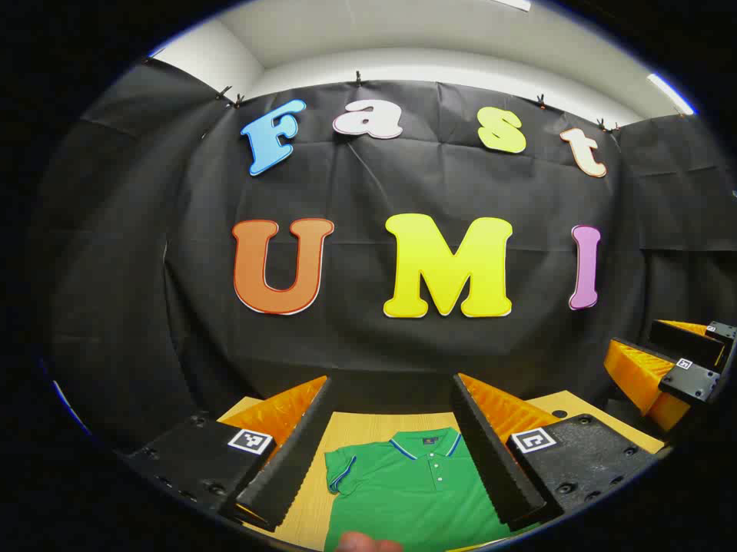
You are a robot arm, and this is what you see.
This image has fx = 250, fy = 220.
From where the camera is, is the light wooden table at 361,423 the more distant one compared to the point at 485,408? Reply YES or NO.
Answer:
YES
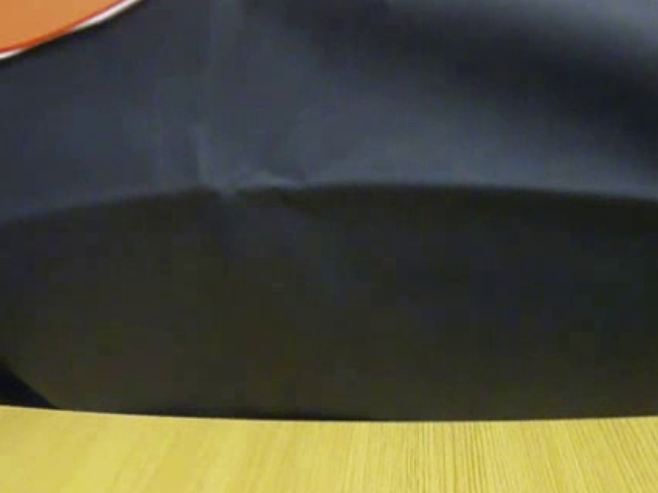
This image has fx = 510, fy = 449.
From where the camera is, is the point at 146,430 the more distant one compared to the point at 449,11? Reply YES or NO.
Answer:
YES
